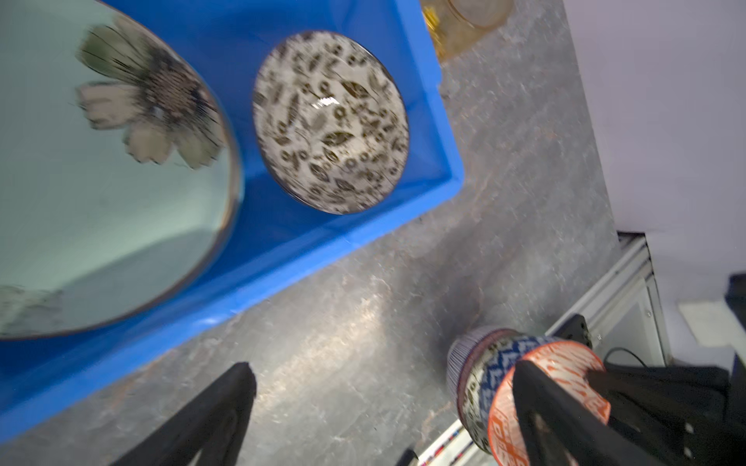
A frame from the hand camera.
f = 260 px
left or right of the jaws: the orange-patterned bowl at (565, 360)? Right.
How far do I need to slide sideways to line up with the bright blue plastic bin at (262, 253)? 10.3 centimeters to the left.
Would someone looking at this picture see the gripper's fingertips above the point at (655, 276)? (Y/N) N.
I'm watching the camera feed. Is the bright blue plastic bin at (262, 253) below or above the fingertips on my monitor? Above.
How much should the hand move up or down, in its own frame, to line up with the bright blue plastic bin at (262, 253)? 3.8 centimeters down.
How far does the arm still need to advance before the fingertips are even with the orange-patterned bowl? Approximately 9.9 centimeters.
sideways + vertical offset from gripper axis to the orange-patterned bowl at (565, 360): 17.2 centimeters to the right / 11.8 centimeters down.
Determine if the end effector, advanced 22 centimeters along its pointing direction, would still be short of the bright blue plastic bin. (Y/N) N.
